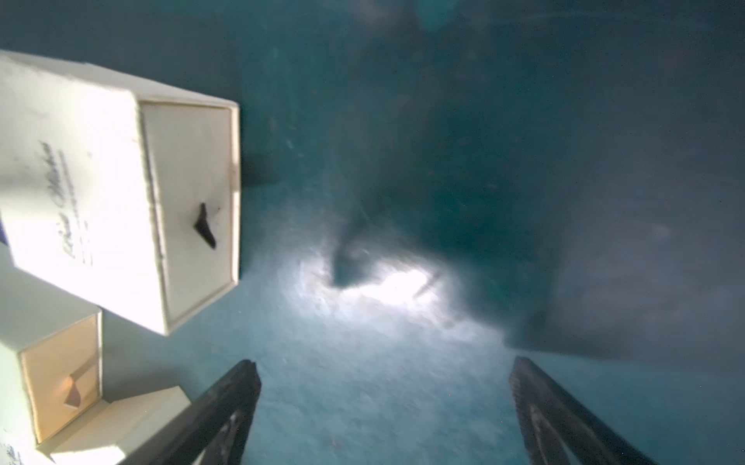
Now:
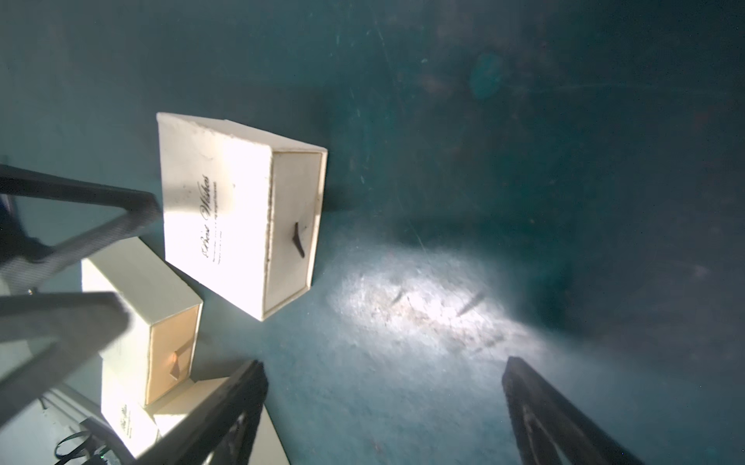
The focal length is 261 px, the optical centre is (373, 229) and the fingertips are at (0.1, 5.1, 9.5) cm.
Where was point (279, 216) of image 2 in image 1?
[170, 195]
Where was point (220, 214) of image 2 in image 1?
[79, 198]
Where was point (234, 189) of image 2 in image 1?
[92, 160]
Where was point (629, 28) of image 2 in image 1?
out of view
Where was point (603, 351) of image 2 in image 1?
[566, 323]
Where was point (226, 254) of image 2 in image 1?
[99, 253]
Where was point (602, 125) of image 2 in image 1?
[573, 66]
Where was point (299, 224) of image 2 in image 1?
[207, 205]
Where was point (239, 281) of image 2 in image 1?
[125, 287]
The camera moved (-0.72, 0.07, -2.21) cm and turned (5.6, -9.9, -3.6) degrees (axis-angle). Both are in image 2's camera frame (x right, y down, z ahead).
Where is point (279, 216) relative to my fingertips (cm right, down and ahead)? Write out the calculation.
Same point in image 1: (170, 195)
Lens distortion: small
With the camera's turn undone = (170, 195) rotated by (-5.6, 9.9, 3.6) degrees = (237, 213)
Parallax in x = 237 − 279 = -42 px
Pixels from centre = 237 − 373 = -136 px
Depth = (focal length × move right − pixels from centre × move ahead) / parallax = (261 × (-0.72) − (-136) × (-2.21)) / (-42) = (-187.92 − 300.56) / (-42) = -488.48 / (-42) = 11.6 cm
Right of the camera = (x − centre x) × depth / focal length = (279 − 373) × 11.6 / 261 = -4.2 cm
Down from the camera = (y − centre y) × depth / focal length = (216 − 229) × 11.6 / 261 = -0.6 cm
From the fingertips = (right, down, depth) − fingertips = (-4.2, -0.6, 11.6) − (0.1, 5.1, 9.5) = (-4.3, -5.7, 2.1) cm
Between the fingers? no
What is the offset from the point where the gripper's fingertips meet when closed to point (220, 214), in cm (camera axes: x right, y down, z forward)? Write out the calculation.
Same point in image 1: (79, 198)
Lens distortion: small
With the camera's turn undone = (79, 198) rotated by (-5.6, 9.9, 3.6) degrees = (169, 212)
Parallax in x = 169 − 220 = -51 px
Pixels from centre = 169 − 373 = -204 px
Depth = (focal length × move right − pixels from centre × move ahead) / parallax = (261 × (-0.72) − (-204) × (-2.21)) / (-51) = (-187.92 − 450.84) / (-51) = -638.76 / (-51) = 12.5 cm
Right of the camera = (x − centre x) × depth / focal length = (220 − 373) × 12.5 / 261 = -7.3 cm
Down from the camera = (y − centre y) × depth / focal length = (214 − 229) × 12.5 / 261 = -0.7 cm
From the fingertips = (right, down, depth) − fingertips = (-7.3, -0.7, 12.5) − (0.1, 5.1, 9.5) = (-7.4, -5.8, 3.0) cm
Between the fingers? no
